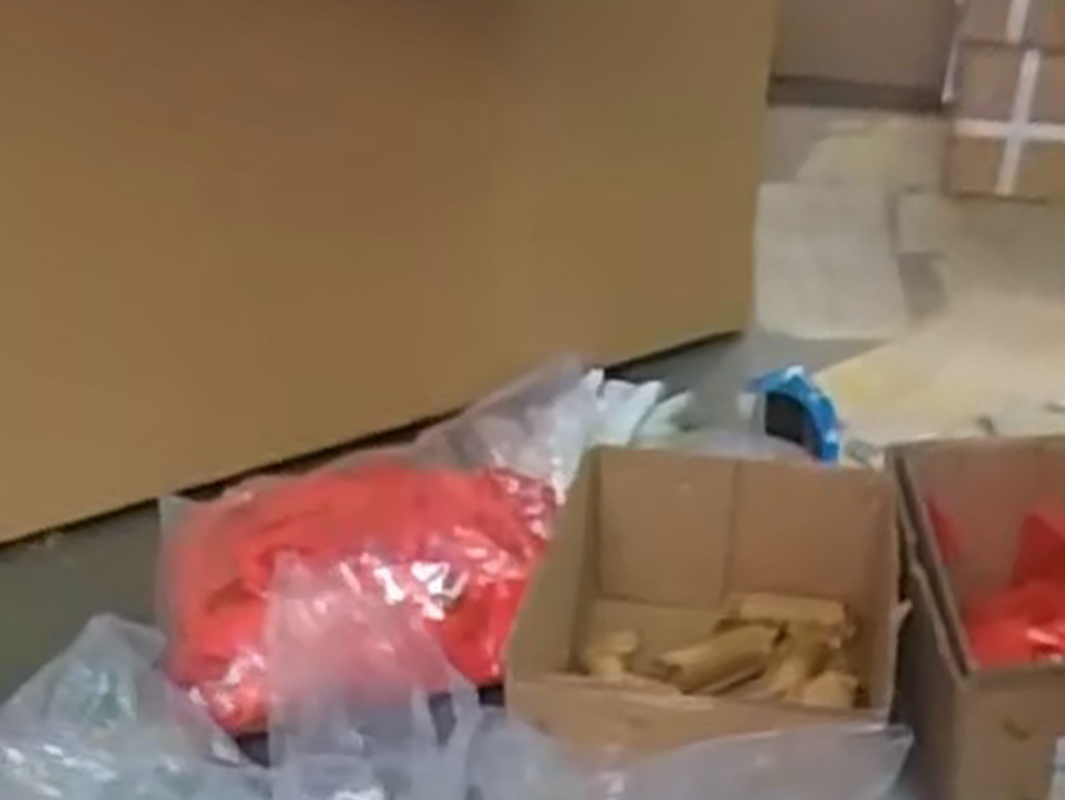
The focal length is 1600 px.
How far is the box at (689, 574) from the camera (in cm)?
73.1
